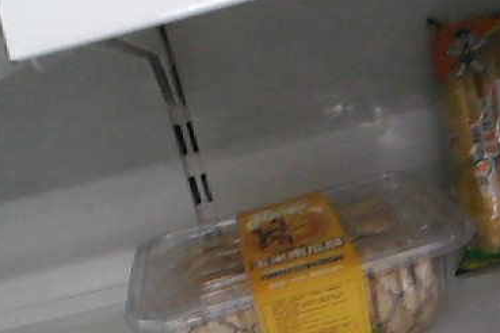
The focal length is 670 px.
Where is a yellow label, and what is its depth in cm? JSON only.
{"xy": [309, 289], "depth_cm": 42.8}
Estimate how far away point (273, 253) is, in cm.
46.0
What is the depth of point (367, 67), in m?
0.59
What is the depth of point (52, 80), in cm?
57.9
